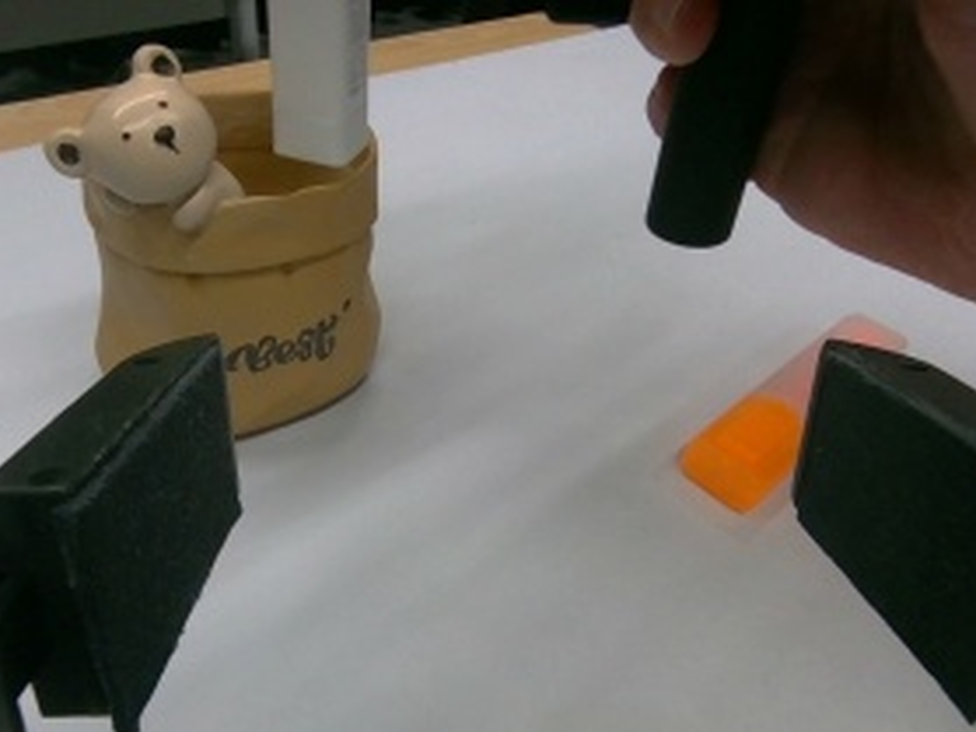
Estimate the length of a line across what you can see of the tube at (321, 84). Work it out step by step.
Actual size ≈ 2.2 cm
Edge pixels: (274, 84), (365, 84)
Apparent size = 365 - 274 = 91 px
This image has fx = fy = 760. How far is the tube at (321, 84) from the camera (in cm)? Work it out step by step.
Distance = focal length · actual size / apparent size = 760 · 2.2 / 91 = 18.4 cm
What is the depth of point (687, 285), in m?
0.317
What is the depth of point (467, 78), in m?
0.460
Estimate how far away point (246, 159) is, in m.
0.234
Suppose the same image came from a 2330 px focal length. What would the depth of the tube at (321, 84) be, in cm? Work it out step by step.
Distance = focal length · actual size / apparent size = 2330 · 2.2 / 91 = 56.3 cm
